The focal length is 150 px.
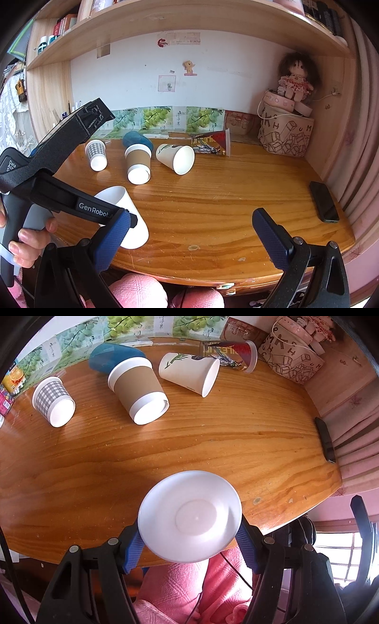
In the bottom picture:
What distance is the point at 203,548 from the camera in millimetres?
83

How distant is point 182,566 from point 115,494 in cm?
17.3

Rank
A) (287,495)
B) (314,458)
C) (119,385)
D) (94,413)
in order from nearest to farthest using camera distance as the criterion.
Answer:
(119,385)
(94,413)
(287,495)
(314,458)

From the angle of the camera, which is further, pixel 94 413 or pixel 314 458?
pixel 314 458

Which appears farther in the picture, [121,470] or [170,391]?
[170,391]

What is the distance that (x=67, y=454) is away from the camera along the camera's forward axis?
159 millimetres

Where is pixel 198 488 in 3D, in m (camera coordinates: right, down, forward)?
(0.006, 0.009, 0.091)

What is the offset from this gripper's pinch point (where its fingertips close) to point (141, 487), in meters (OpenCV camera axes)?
(-0.060, -0.018, 0.043)

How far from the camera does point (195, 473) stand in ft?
0.31

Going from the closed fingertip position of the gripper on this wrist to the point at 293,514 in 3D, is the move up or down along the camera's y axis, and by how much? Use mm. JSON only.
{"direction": "down", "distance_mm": 39}

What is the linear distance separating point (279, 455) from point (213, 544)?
0.23 metres

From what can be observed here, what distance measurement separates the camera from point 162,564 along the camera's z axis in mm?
156

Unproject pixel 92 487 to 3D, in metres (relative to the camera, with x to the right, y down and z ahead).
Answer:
(-0.127, 0.018, 0.159)

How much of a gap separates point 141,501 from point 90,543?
0.09 m

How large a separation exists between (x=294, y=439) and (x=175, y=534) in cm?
32.3

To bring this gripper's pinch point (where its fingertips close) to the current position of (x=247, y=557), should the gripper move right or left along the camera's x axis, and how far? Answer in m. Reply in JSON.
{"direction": "right", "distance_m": 0.036}

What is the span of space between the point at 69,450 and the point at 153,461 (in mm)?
138

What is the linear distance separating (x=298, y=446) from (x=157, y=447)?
29.0 cm

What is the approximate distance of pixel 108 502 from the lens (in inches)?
6.29

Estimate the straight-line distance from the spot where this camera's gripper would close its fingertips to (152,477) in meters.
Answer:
0.07

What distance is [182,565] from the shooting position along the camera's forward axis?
0.741 ft

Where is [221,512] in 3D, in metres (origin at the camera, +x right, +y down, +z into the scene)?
(0.020, 0.024, 0.089)

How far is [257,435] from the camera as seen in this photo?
0.23 metres

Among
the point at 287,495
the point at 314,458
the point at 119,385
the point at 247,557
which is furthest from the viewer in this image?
the point at 314,458

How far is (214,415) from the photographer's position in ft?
0.73

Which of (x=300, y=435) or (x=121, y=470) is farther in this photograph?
(x=300, y=435)

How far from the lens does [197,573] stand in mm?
229
